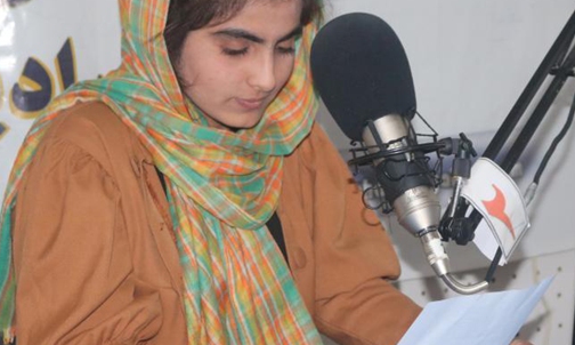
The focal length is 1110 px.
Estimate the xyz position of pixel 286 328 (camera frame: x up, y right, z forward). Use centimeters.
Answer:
(-22, 0, 156)

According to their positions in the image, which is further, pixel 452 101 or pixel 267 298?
pixel 452 101

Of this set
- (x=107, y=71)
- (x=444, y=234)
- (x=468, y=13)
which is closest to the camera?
(x=444, y=234)

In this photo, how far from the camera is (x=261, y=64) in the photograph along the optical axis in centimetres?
143

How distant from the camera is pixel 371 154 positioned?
3.66 ft

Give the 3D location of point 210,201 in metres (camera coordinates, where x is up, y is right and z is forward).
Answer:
(-0.04, -0.10, 1.50)

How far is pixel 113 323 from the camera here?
1317 millimetres

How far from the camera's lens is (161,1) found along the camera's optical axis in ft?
4.67

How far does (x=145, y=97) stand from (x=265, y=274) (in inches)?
11.6

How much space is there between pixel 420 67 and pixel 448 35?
100 mm

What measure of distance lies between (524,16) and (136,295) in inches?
51.5

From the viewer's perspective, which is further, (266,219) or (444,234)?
(266,219)

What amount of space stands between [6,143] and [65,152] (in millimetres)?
546

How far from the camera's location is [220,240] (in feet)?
5.02

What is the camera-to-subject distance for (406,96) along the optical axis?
3.83 feet

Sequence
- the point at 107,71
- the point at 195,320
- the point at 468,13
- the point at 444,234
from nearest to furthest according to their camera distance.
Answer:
the point at 444,234 → the point at 195,320 → the point at 107,71 → the point at 468,13

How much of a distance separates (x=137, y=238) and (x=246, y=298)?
209 mm

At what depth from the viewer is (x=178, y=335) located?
1436mm

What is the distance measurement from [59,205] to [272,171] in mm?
371

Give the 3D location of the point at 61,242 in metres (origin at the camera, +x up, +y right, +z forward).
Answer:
(-0.08, -0.27, 1.31)

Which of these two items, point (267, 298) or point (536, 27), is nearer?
point (267, 298)

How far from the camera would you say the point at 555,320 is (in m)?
2.57

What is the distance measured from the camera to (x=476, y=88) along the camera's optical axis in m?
2.33
